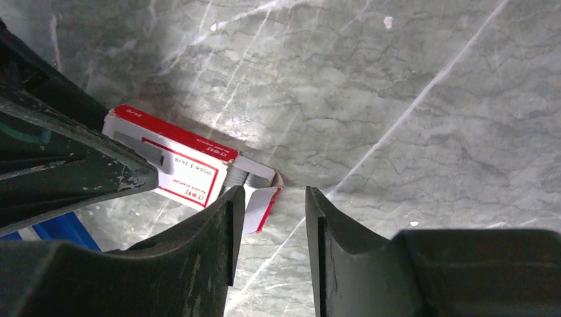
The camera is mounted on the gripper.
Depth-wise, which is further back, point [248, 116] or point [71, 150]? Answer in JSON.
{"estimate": "point [248, 116]"}
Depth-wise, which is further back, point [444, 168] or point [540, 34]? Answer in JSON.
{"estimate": "point [444, 168]"}
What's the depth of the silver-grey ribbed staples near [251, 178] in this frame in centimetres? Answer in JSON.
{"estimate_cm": 15.5}
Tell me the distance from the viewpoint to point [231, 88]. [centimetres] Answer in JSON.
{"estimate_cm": 14.5}
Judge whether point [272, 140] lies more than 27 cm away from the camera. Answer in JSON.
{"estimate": false}
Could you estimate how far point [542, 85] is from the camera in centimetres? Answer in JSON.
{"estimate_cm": 12.5}
